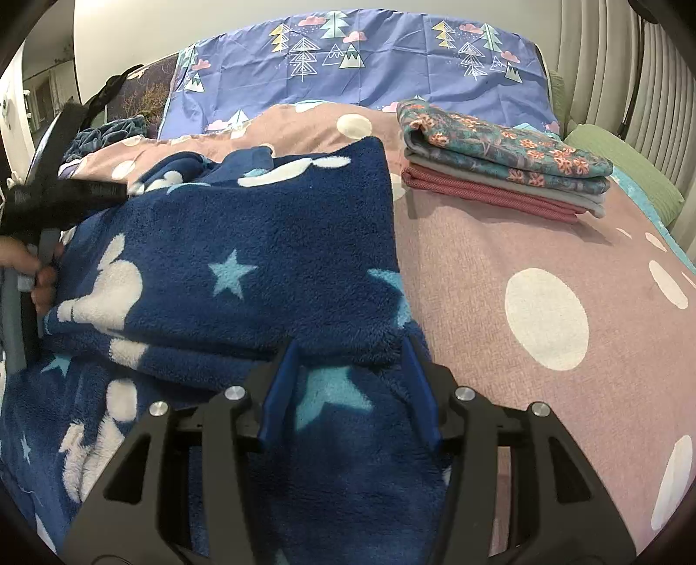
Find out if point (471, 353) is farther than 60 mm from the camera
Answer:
Yes.
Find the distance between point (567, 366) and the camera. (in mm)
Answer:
94 mm.
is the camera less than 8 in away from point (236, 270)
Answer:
Yes.
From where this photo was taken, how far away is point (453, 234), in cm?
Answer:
16.4 cm.
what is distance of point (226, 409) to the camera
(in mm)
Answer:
66 mm.
